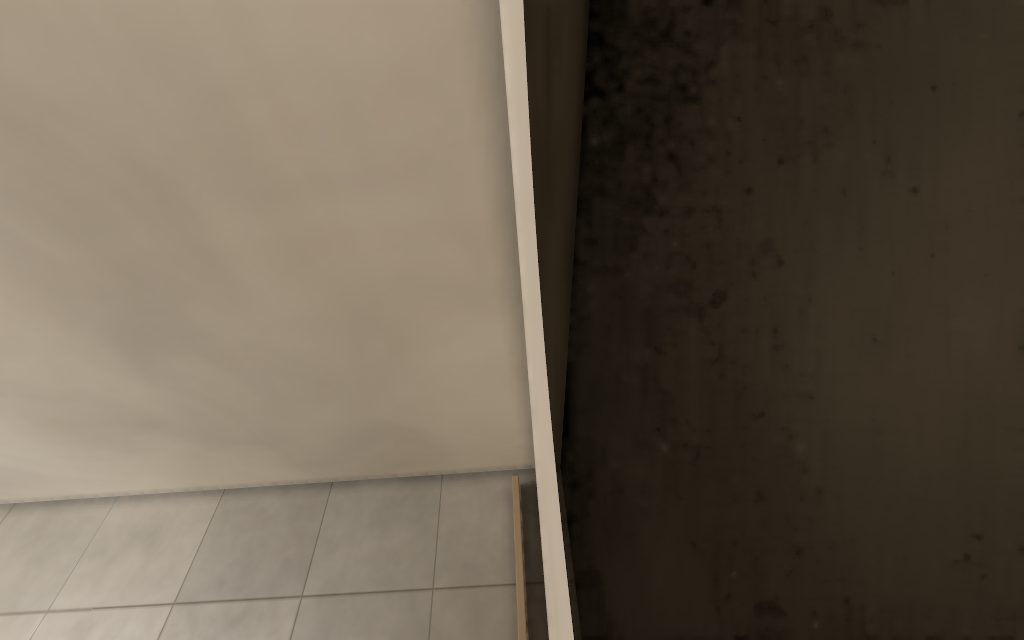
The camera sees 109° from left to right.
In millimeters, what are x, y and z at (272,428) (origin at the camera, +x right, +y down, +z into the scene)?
(-589, 267, 915)

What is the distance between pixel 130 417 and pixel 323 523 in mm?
570

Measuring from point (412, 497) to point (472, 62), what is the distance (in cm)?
116.6

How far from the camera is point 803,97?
102mm

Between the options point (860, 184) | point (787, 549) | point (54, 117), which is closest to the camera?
point (860, 184)

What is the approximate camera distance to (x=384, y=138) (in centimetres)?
41.0

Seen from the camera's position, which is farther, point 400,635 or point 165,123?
point 400,635

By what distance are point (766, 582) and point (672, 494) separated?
0.289 feet

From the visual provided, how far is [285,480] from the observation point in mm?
1185

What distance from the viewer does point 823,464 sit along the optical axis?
105mm

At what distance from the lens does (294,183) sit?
0.445m

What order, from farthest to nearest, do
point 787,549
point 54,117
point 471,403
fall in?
1. point 471,403
2. point 54,117
3. point 787,549

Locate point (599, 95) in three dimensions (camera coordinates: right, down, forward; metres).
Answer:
(0.076, -0.194, 0.322)

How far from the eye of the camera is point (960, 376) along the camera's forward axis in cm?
7.0

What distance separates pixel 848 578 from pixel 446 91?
43.9 centimetres

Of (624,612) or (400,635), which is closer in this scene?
(624,612)

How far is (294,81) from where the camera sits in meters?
0.366

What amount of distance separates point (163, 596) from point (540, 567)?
1053 mm

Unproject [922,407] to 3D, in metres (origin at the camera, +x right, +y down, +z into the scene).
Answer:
(0.085, 0.018, 0.077)

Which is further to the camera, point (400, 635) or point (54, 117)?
point (400, 635)

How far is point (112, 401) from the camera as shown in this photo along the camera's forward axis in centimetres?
79.3

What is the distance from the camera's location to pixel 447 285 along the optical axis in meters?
0.579

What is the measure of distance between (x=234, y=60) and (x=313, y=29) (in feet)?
0.282
